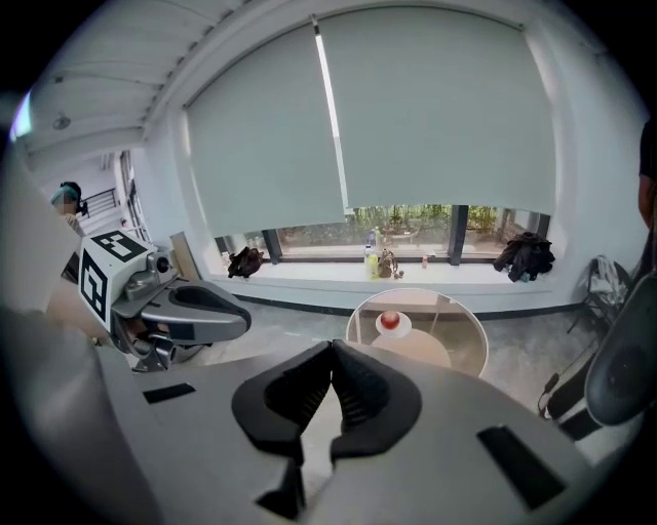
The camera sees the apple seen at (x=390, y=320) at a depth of 62.1 centimetres.
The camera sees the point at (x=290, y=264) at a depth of 164.1 centimetres.
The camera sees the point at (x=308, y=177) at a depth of 112.5 centimetres.
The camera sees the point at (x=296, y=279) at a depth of 136.1 centimetres.
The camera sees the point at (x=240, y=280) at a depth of 163.2 centimetres.
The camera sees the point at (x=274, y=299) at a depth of 160.0 centimetres.
